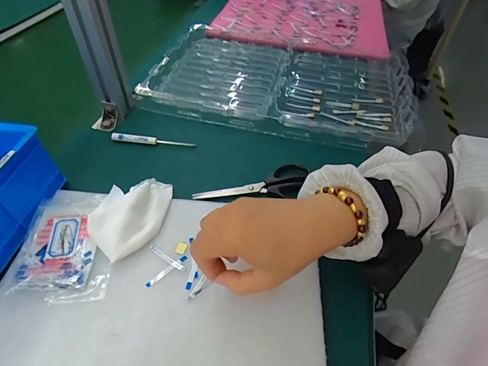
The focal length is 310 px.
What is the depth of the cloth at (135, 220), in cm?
37.4
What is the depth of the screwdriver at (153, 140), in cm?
48.6
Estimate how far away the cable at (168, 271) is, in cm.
33.8
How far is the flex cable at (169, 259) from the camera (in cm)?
34.7
